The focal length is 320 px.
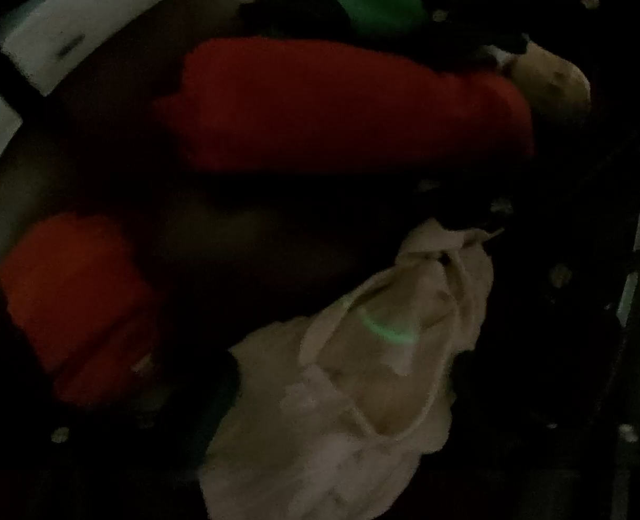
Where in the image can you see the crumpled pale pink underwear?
[349, 400]

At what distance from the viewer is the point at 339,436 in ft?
0.25

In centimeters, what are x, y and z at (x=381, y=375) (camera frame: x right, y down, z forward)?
(1.8, 3.5, 9.1)

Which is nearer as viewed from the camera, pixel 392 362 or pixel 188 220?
pixel 392 362

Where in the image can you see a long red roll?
(349, 106)

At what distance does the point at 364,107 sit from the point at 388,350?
0.07 meters

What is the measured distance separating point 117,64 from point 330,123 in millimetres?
106

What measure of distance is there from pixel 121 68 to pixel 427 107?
4.94 inches

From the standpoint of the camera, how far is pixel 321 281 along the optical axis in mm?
139

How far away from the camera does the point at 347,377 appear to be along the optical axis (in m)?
0.09

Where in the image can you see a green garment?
(380, 7)

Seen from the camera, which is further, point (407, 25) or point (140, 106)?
point (140, 106)

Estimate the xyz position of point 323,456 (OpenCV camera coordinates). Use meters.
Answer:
(0.000, 0.052, 0.074)

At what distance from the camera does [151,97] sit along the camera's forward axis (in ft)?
0.35

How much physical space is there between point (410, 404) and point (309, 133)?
0.280 feet

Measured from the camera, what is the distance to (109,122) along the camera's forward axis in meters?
0.10

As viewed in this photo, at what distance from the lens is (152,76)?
0.11m

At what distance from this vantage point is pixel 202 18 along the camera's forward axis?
111mm

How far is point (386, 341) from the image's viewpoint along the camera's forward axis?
93 mm
